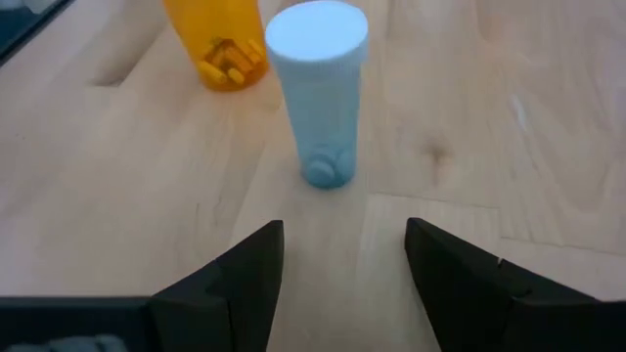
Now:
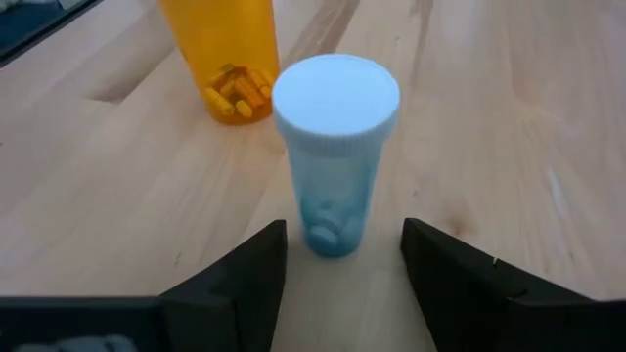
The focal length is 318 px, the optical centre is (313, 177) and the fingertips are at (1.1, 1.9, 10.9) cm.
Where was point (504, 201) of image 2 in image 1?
[475, 128]
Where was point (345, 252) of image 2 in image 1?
[342, 182]
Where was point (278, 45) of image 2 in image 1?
[261, 15]
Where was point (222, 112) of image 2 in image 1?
[216, 81]
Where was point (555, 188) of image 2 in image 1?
[519, 111]
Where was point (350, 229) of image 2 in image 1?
[344, 161]
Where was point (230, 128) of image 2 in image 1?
[225, 95]
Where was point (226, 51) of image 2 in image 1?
[214, 24]
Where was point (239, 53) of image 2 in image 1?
[226, 25]
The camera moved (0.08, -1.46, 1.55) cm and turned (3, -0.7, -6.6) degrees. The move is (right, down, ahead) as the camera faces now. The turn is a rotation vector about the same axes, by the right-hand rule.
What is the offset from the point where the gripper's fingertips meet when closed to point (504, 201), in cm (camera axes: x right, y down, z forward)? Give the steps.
Same point in image 1: (475, 128)
Lens distortion: small
Corrected for the turn = (475, 128) rotated by (-3, 0.7, 6.6) degrees = (483, 164)
Shift in y = 164 − 201 = -37 px
Pixels from centre = 164 − 177 = -13 px
Depth = (focal length × move down − pixels from centre × move ahead) ÷ shift = (318 × (-1.46) − (-13) × 1.55) ÷ (-37) = (-464.28 − (-20.15)) ÷ (-37) = -444.13 ÷ (-37) = 12.0 cm
Right of the camera = (x − centre x) × depth ÷ focal length = (504 − 313) × 12.0 ÷ 318 = 7.2 cm
Down from the camera = (y − centre y) × depth ÷ focal length = (201 − 177) × 12.0 ÷ 318 = 0.9 cm
From the fingertips = (right, down, depth) − fingertips = (7.2, 0.9, 12.0) − (1.1, 1.9, 10.9) = (6.1, -1.0, 1.1) cm
Between the fingers? no
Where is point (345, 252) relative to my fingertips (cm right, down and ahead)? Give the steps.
Same point in image 1: (342, 182)
Lens distortion: small
Corrected for the turn = (342, 182) rotated by (-3, 0.7, 6.6) degrees = (344, 202)
Shift in y = 202 − 252 = -50 px
Pixels from centre = 202 − 177 = 25 px
Depth = (focal length × move down − pixels from centre × move ahead) ÷ shift = (318 × (-1.46) − 25 × 1.55) ÷ (-50) = (-464.28 − 38.75) ÷ (-50) = -503.03 ÷ (-50) = 10.1 cm
Right of the camera = (x − centre x) × depth ÷ focal length = (345 − 313) × 10.1 ÷ 318 = 1.0 cm
Down from the camera = (y − centre y) × depth ÷ focal length = (252 − 177) × 10.1 ÷ 318 = 2.4 cm
From the fingertips = (right, down, depth) − fingertips = (1.0, 2.4, 10.1) − (1.1, 1.9, 10.9) = (-0.1, 0.5, -0.8) cm
Between the fingers? yes
